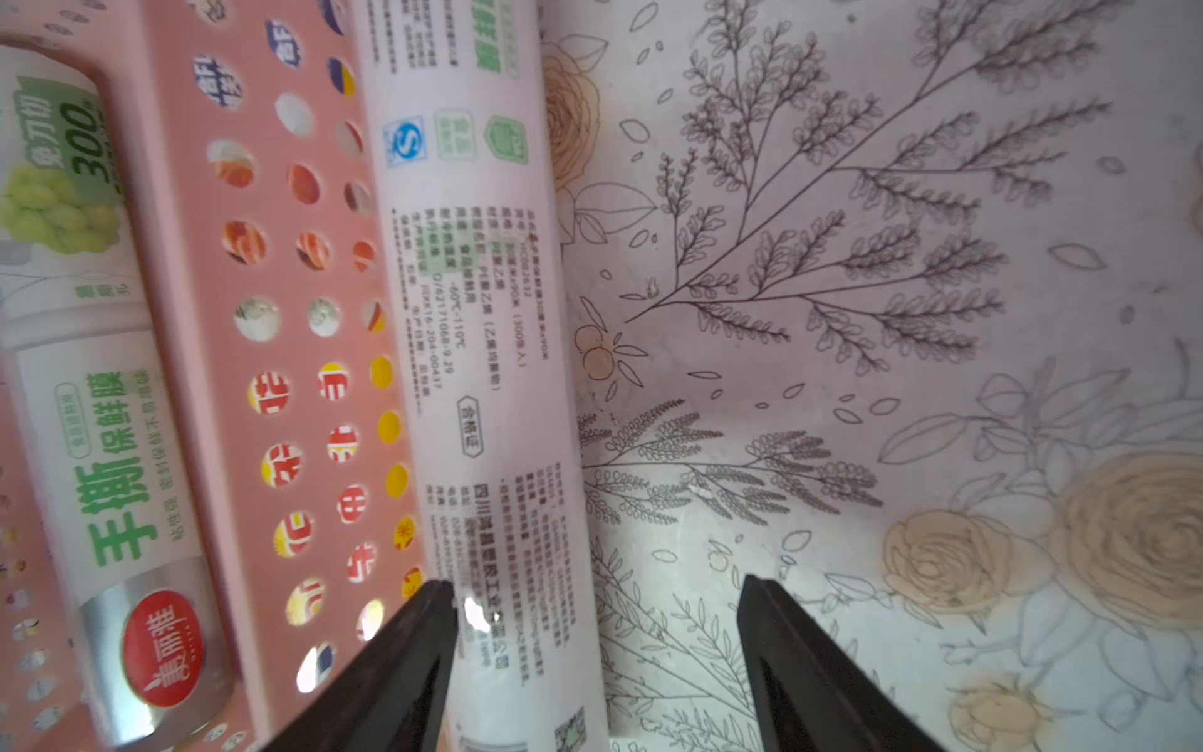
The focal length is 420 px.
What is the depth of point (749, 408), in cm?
12.2
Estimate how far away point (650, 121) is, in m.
0.122
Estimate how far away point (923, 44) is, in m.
0.098
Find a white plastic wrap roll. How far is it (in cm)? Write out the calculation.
Position in the image: (448, 58)
Edge pixels: (403, 383), (567, 366)
Span in pixels = sqrt((567 - 403)**2 + (383 - 366)**2) = 165 px
Actual span ~ 4.1 cm
Depth = focal length * actual span / span in pixels = 420 * 4.1 / 165 = 10.4 cm
